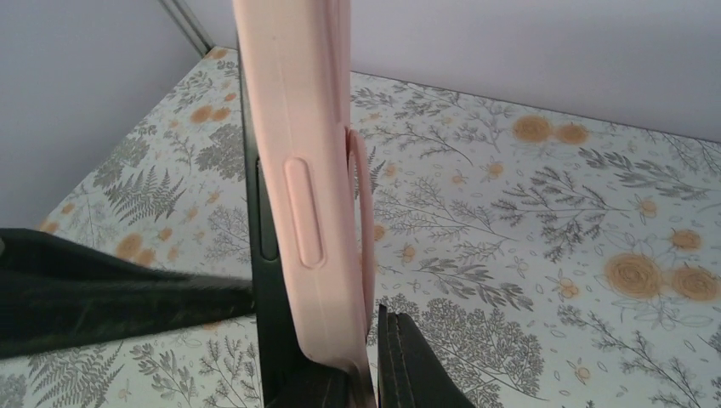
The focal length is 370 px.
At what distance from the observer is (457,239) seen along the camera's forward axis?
1.189 ft

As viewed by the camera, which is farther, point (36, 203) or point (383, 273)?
point (36, 203)

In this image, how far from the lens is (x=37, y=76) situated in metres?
0.55

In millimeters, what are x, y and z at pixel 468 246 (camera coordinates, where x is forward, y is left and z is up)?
(355, -103, -38)

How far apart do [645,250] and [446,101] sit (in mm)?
265

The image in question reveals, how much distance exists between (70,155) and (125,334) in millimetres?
724

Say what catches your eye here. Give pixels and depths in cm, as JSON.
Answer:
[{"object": "pink phone case", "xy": [308, 169], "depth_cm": 5.5}, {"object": "black phone", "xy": [265, 290], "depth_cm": 6.7}]

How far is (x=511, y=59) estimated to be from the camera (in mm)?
393

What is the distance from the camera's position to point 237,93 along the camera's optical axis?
59.8 centimetres

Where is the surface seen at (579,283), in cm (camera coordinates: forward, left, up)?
(31.1, -18.6, -6.5)

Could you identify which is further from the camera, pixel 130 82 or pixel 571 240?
pixel 130 82

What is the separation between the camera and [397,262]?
14.45 inches

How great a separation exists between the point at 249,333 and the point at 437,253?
0.21 meters

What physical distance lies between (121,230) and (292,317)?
54.4 cm

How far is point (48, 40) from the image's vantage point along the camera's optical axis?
1.788ft

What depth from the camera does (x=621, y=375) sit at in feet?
0.89

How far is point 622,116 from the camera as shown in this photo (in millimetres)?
377

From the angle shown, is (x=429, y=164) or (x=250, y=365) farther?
(x=429, y=164)
